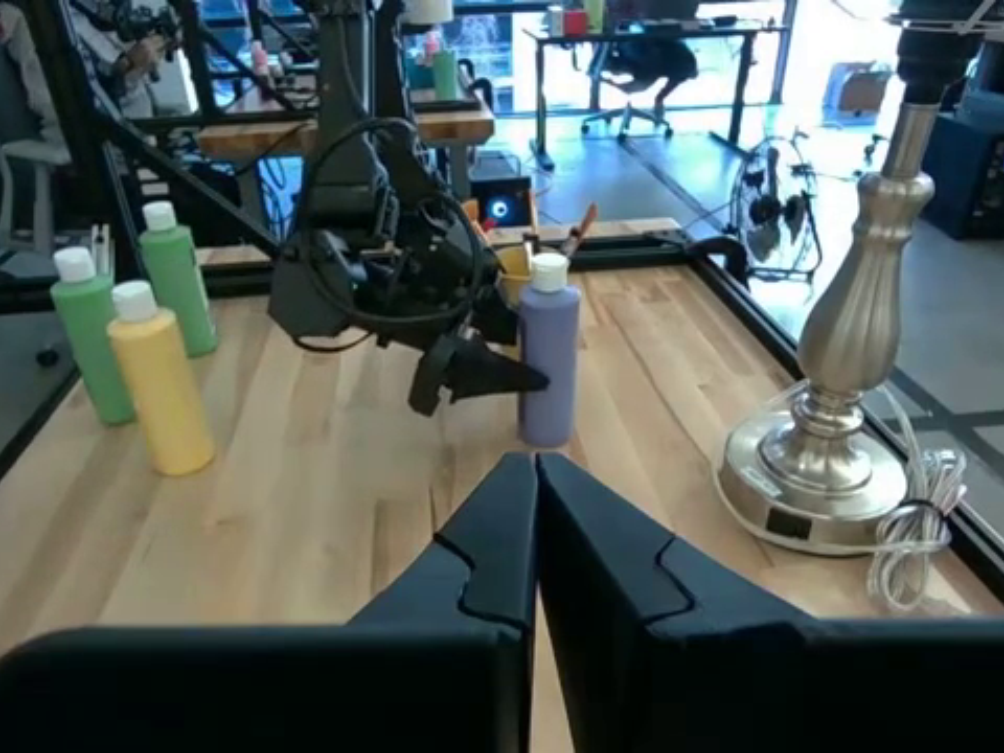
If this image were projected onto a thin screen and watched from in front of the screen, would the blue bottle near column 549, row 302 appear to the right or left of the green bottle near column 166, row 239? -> Right.
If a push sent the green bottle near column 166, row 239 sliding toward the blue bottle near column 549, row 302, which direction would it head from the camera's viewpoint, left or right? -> Right.
